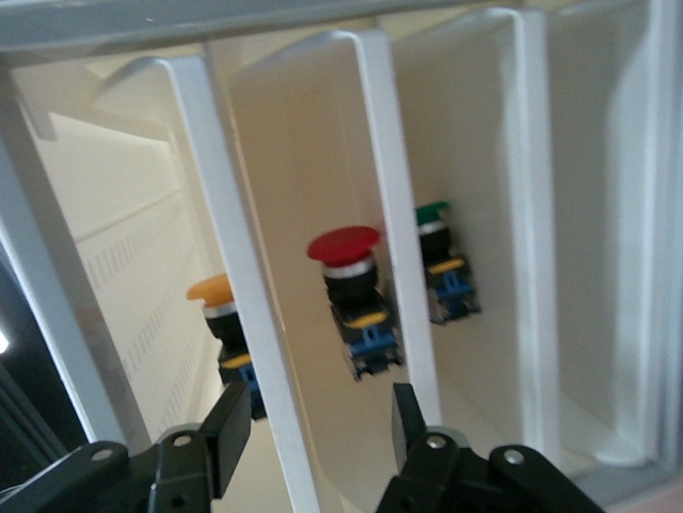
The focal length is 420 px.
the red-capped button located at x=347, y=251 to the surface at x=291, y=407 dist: 0.078 m.
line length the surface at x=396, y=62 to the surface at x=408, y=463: 0.209 m.
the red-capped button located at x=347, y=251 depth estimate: 0.207 m.
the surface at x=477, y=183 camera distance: 0.233 m.
